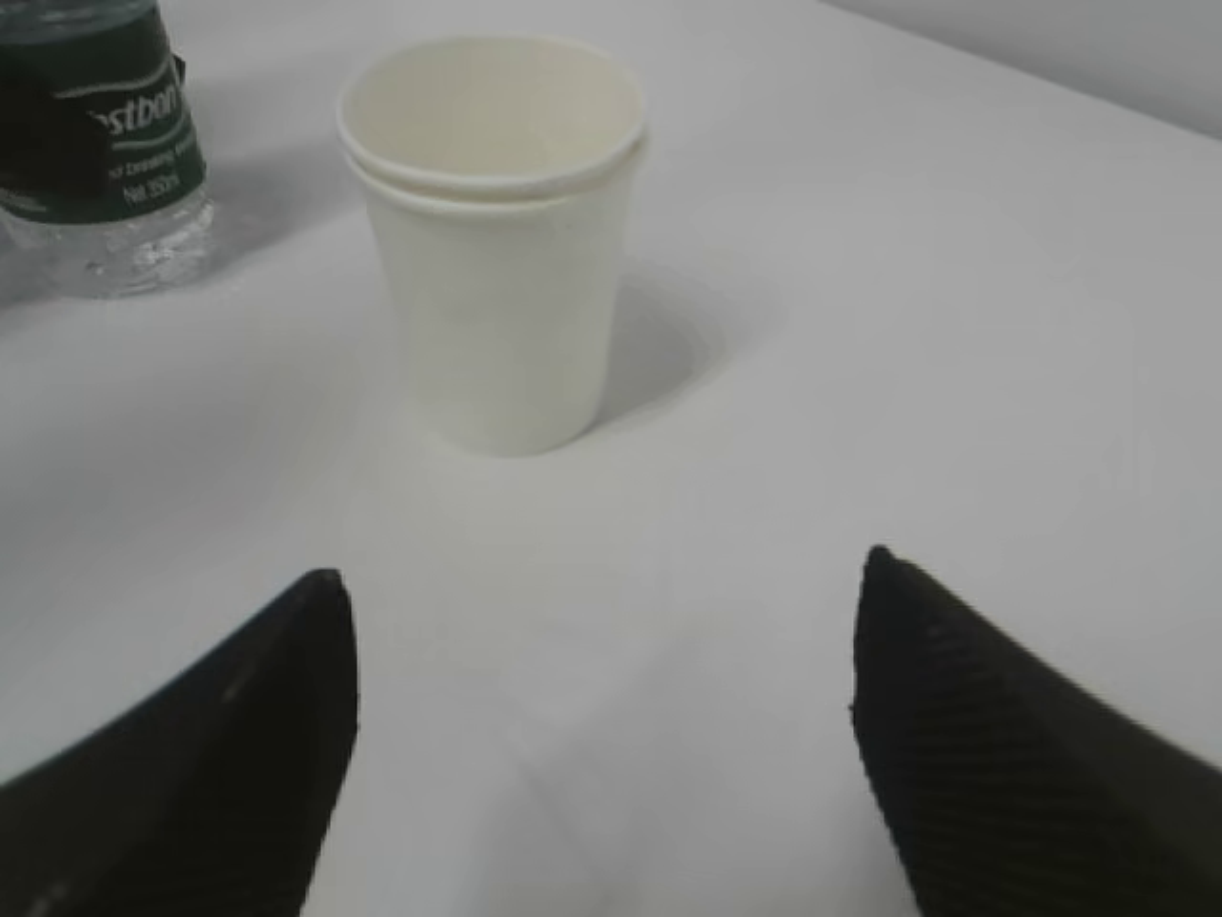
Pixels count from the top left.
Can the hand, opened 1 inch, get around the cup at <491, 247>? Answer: No.
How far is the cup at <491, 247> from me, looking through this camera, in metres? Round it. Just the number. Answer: 0.20
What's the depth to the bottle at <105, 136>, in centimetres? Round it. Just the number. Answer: 27
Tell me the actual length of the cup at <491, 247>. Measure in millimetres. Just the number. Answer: 105
